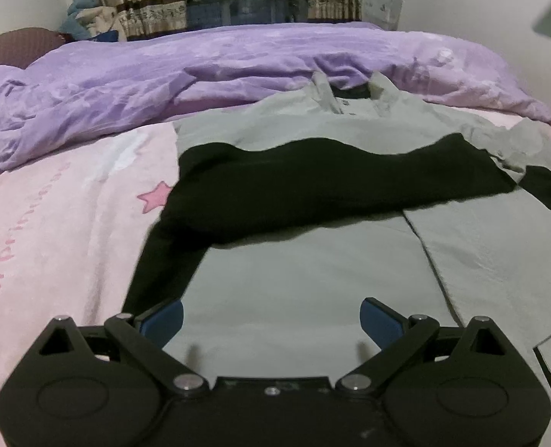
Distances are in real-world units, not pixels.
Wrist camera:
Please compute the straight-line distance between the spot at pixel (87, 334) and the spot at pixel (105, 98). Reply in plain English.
The distance is about 519 mm.
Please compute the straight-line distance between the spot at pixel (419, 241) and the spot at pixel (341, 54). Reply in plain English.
The distance is about 441 mm.
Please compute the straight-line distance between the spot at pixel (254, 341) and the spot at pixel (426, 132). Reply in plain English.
The distance is about 365 mm.
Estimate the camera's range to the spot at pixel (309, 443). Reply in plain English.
Approximately 41 mm.
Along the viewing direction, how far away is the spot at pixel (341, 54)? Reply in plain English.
That's 496 mm.
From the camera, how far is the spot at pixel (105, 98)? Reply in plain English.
It's about 439 mm away.
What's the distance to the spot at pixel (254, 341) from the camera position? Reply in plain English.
That's 177 mm.
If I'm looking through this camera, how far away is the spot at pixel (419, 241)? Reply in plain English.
The camera is 234 mm from the spot at pixel (419, 241).
